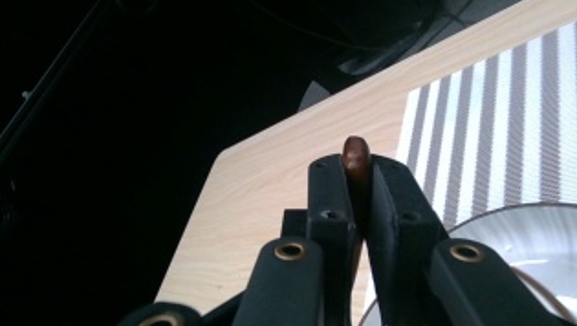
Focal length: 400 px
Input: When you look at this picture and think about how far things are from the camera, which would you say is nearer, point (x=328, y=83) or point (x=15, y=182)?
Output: Point (x=15, y=182) is the nearer one.
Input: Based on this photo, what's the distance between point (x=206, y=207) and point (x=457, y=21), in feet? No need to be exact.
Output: Around 4 feet.
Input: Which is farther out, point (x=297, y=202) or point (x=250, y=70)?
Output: Point (x=250, y=70) is deeper.
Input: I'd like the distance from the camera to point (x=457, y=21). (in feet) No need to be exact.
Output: Maybe 5 feet.
